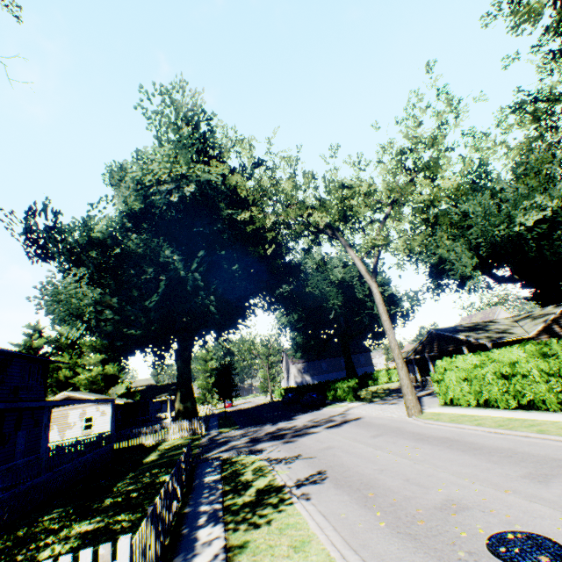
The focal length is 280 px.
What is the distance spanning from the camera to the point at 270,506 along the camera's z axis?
8055 mm

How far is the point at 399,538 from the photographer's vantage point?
18.7 ft

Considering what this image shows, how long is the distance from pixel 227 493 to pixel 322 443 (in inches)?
258

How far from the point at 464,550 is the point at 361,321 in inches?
2165

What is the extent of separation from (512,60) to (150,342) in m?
28.3

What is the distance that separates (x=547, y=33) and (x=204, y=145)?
24000mm

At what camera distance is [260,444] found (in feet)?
56.7

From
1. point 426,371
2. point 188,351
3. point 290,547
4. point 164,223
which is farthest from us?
point 426,371

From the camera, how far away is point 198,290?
22234 mm

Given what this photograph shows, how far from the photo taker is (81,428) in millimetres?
32969

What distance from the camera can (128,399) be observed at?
3991 cm

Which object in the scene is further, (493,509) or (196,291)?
(196,291)

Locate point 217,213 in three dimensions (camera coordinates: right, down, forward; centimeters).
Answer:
(-559, -590, 2469)

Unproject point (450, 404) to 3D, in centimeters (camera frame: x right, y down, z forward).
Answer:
(1168, 853, 1942)

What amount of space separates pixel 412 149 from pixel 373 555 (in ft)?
73.9

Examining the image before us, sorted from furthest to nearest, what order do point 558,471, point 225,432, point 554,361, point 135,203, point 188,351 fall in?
1. point 188,351
2. point 225,432
3. point 135,203
4. point 554,361
5. point 558,471

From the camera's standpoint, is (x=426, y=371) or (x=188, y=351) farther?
(x=426, y=371)

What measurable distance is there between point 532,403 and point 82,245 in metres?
31.1

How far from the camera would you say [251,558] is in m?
5.73

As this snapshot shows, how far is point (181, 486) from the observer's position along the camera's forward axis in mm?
10406

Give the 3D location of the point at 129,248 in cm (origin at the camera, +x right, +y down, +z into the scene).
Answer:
(-1263, -275, 2344)

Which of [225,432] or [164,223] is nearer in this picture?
[164,223]

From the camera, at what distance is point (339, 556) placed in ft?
17.4
